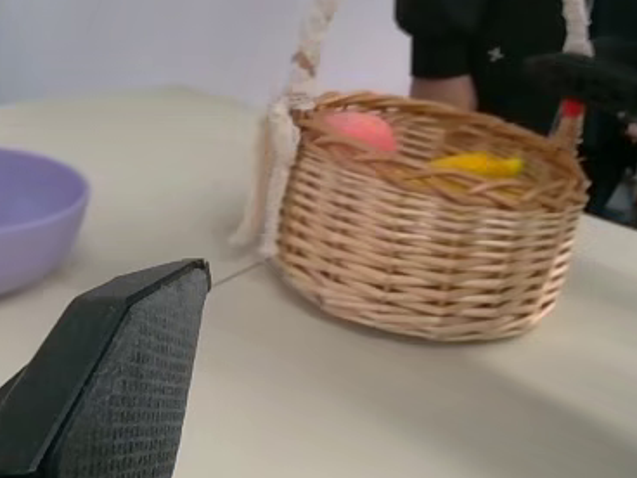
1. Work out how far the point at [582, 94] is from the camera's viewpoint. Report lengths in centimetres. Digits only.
38.7
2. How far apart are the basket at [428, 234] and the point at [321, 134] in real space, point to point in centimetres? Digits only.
8.4
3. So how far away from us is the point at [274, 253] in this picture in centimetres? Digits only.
43.0
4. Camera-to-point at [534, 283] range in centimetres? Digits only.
39.0
